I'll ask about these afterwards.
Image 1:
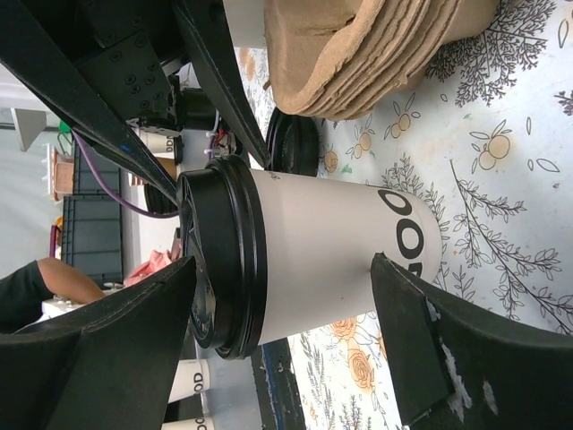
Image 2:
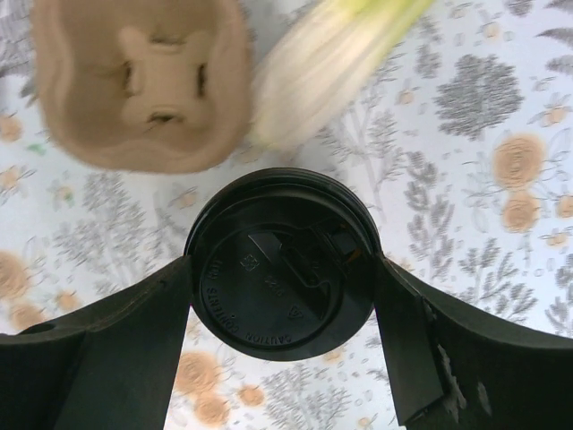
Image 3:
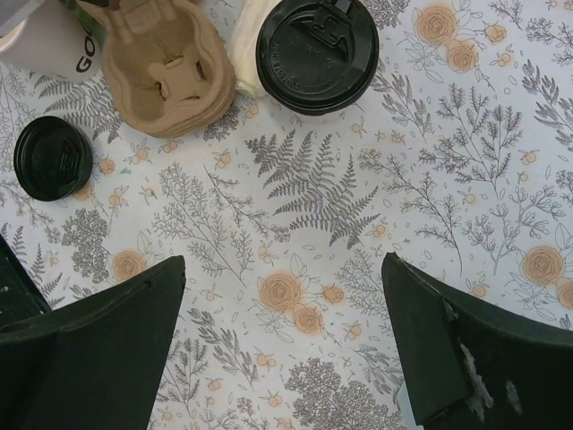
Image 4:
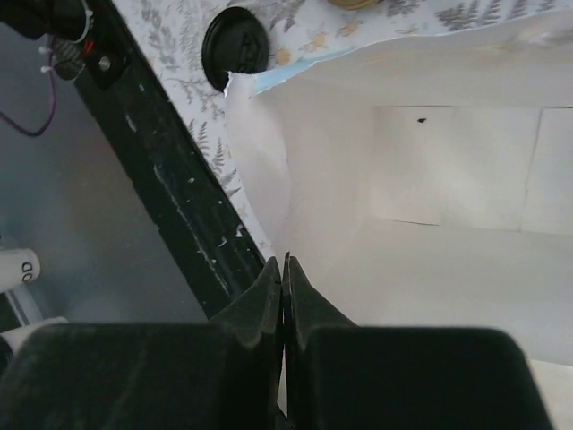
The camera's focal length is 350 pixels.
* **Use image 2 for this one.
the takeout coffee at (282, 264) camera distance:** 15 centimetres.
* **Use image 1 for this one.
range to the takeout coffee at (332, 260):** 14 centimetres.
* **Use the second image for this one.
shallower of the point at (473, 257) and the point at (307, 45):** The point at (307, 45).
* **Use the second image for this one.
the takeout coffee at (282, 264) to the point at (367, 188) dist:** 14 centimetres.
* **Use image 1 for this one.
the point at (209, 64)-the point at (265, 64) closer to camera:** The point at (209, 64).
